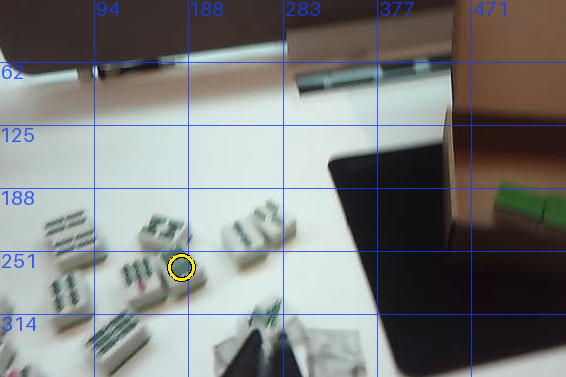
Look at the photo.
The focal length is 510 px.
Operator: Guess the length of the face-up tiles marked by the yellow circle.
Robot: 0.047 m.
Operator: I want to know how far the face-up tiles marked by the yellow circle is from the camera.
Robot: Close to 0.481 m.
